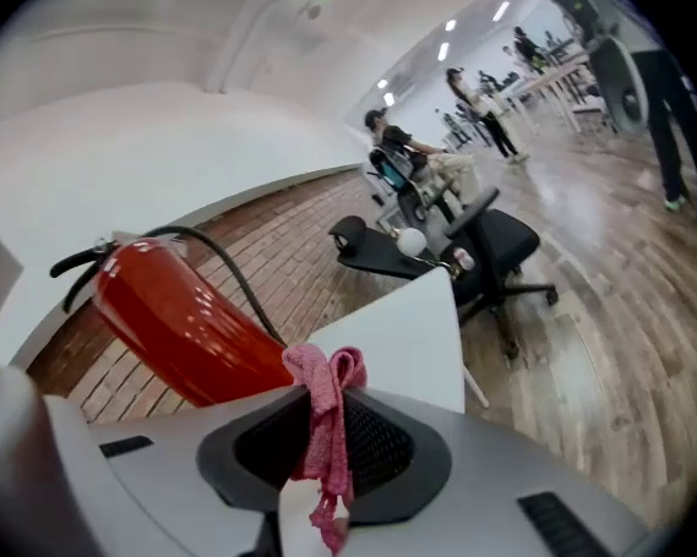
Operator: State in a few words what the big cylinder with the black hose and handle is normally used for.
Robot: Putting out fires
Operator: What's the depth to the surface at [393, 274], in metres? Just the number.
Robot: 0.870
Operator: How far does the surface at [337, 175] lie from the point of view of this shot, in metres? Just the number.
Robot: 2.090
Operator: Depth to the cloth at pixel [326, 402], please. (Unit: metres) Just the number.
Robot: 0.088
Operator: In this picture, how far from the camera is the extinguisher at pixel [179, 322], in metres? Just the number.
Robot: 0.126
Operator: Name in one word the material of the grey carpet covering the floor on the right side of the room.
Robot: Wood-look (not carpet)
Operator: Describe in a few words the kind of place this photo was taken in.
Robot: A large indoor workspace
